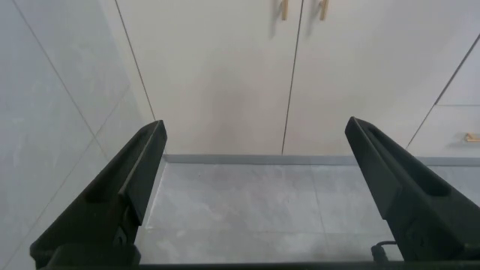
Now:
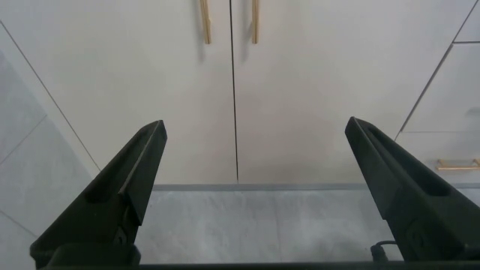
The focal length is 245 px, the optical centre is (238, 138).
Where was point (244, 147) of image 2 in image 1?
[294, 117]
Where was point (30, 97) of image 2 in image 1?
[118, 68]
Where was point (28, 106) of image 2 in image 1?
[117, 76]
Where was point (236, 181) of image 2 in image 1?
[281, 152]
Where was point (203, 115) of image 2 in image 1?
[264, 86]
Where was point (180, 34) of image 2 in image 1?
[260, 11]
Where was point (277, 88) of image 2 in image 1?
[332, 61]
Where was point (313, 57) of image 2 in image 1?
[367, 34]
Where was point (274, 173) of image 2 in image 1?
[317, 144]
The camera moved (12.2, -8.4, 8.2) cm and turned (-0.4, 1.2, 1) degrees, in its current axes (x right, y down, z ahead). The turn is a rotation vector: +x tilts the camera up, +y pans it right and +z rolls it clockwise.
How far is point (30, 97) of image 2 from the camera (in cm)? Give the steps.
In image 1: (118, 68)
Lens distortion: small
With the camera's turn undone = (118, 68) rotated by (0.4, -1.2, -1) degrees = (110, 68)
Disparity in x = 110 - 30 = 80 px
Pixels from centre = 110 - 238 = -128 px
Depth = (focal length * move right - pixels from centre * move ahead) / disparity = (245 * 12.2 - (-128) * 8.2) / 80 = (2989 - (-1049.6)) / 80 = 4038.6 / 80 = 50.5 cm
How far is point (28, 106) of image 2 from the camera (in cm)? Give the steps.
In image 1: (117, 76)
Lens distortion: small
With the camera's turn undone = (117, 76) rotated by (0.4, -1.2, -1) degrees = (109, 76)
Disparity in x = 109 - 28 = 81 px
Pixels from centre = 109 - 238 = -129 px
Depth = (focal length * move right - pixels from centre * move ahead) / disparity = (245 * 12.2 - (-129) * 8.2) / 81 = (2989 - (-1057.8)) / 81 = 4046.8 / 81 = 50.0 cm
